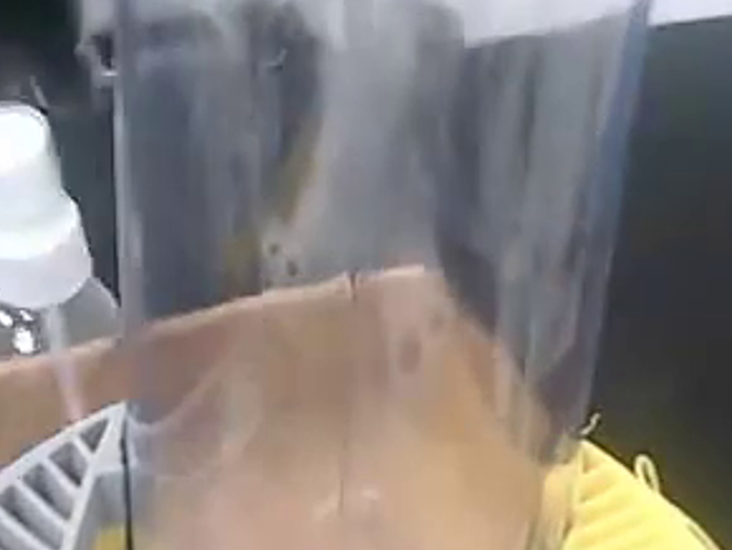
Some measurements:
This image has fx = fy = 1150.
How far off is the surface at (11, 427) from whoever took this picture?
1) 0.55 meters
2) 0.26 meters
2)

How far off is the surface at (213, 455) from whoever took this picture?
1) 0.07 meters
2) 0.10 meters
2)

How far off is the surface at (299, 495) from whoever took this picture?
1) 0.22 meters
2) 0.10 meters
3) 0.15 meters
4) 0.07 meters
2)

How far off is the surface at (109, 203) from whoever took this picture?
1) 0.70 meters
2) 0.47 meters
2)

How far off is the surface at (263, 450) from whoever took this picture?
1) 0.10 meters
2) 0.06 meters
1)

